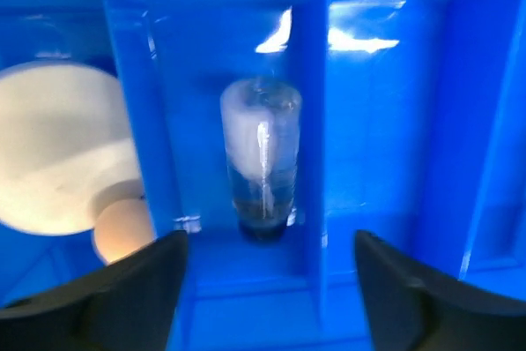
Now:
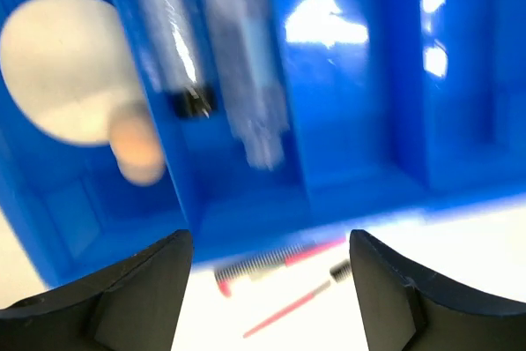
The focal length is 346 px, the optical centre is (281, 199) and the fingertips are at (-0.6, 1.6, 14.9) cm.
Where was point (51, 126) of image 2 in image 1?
[20, 216]
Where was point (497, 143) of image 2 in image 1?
[515, 258]
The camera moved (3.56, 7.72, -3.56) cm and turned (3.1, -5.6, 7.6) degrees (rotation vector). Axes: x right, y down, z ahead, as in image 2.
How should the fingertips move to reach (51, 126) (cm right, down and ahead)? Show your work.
Match in image 1: (20, 216)
Lens distortion: small
With the camera's turn undone = (20, 216) rotated by (-3.1, 5.6, -7.6) degrees = (73, 263)
Shift in y = 263 - 126 = 137 px
Pixels from centre = 263 - 199 = 64 px
Depth = (focal length · move down - pixels from centre · move ahead) / shift = (346 · 7.72 - 64 · (-3.56)) / 137 = (2671.12 - (-227.84)) / 137 = 2898.96 / 137 = 21.2 cm
Right of the camera ≈ -14.3 cm
Down from the camera ≈ -4.5 cm
From the fingertips = (right, down, depth) - fingertips = (-14.3, -4.5, 21.2) - (-0.6, 1.6, 14.9) = (-13.7, -6.1, 6.3) cm
Is that point where the fingertips would close? no
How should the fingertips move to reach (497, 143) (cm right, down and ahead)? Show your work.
Match in image 1: (515, 258)
Lens distortion: small
With the camera's turn undone = (515, 258) rotated by (-3.1, 5.6, -7.6) degrees = (578, 246)
Shift in y = 246 - 143 = 103 px
Pixels from centre = 246 - 199 = 47 px
Depth = (focal length · move down - pixels from centre · move ahead) / shift = (346 · 7.72 - 47 · (-3.56)) / 103 = (2671.12 - (-167.32)) / 103 = 2838.44 / 103 = 27.6 cm
Right of the camera ≈ 17.4 cm
Down from the camera ≈ -4.5 cm
From the fingertips = (right, down, depth) - fingertips = (17.4, -4.5, 27.6) - (-0.6, 1.6, 14.9) = (18.0, -6.1, 12.7) cm
Is that point where the fingertips would close? no
